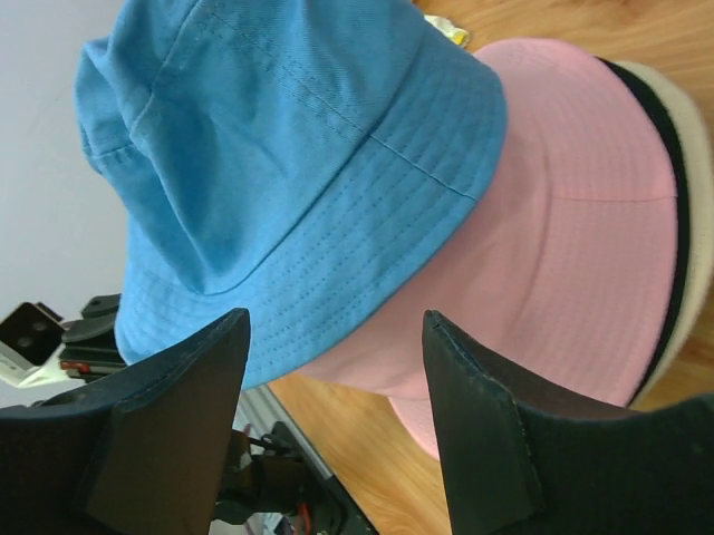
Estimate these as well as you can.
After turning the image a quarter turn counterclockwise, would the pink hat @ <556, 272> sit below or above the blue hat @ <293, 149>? above
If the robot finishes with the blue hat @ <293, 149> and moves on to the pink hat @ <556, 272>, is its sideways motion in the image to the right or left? right
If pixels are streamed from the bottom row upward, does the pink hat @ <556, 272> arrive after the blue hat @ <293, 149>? no
